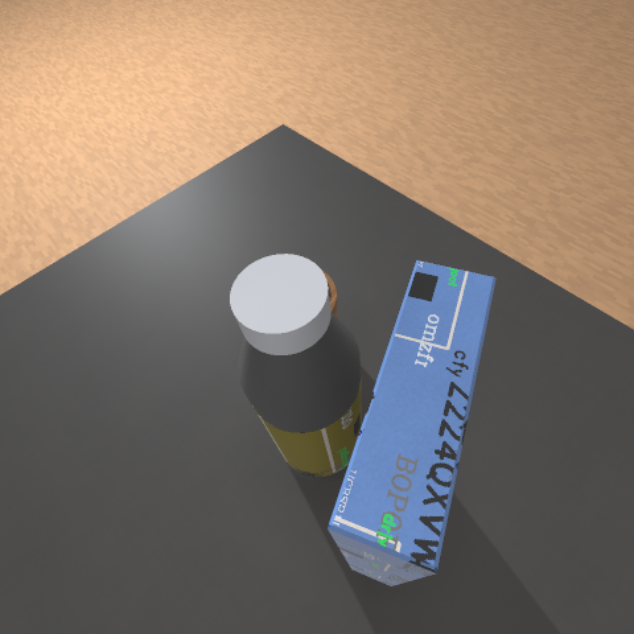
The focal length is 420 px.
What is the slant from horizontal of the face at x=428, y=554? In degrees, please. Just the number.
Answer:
1
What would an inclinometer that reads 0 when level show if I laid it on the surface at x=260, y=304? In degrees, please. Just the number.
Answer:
0
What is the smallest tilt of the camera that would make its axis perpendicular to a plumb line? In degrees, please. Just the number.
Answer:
56
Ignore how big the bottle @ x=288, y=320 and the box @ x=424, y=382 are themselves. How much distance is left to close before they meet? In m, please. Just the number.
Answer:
0.014
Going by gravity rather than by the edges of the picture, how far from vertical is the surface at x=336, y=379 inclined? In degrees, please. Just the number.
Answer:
21
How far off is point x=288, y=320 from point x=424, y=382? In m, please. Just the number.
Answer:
0.045
